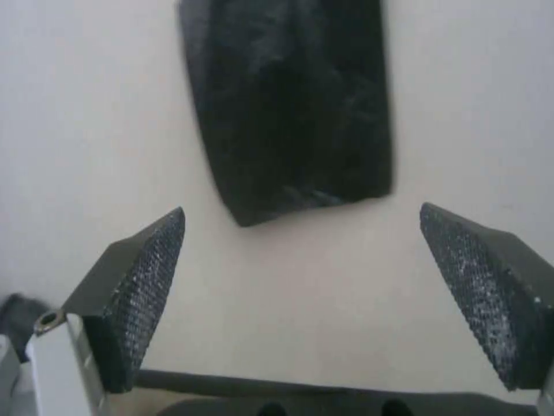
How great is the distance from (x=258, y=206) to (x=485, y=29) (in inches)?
14.11

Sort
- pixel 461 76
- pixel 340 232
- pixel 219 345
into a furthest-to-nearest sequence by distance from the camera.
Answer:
1. pixel 219 345
2. pixel 340 232
3. pixel 461 76

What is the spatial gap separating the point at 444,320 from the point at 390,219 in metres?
0.193

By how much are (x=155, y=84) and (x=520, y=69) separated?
511mm

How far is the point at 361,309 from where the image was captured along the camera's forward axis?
55.0 cm

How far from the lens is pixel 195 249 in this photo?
58.8 cm

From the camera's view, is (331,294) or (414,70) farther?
(331,294)

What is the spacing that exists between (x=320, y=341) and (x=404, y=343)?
0.168 meters

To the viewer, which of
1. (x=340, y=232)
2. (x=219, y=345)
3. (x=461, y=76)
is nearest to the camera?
(x=461, y=76)

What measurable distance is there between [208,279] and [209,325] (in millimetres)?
105

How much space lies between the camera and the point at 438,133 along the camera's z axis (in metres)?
0.393

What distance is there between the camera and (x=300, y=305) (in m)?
0.580

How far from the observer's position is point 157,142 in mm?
501

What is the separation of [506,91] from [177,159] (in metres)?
0.500

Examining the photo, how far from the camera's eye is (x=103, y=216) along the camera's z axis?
1.955 ft

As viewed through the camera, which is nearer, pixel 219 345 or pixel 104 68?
pixel 104 68

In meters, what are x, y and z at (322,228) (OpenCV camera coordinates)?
(0.081, 0.028, 0.504)

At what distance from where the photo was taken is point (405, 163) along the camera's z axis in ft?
1.380

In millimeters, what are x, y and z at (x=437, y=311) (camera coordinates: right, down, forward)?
(293, 143, 511)

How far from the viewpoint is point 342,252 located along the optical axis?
51.1 centimetres

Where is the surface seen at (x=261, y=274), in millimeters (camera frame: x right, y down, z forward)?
(-32, 101, 572)

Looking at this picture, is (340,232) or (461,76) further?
(340,232)

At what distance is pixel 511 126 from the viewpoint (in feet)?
1.212
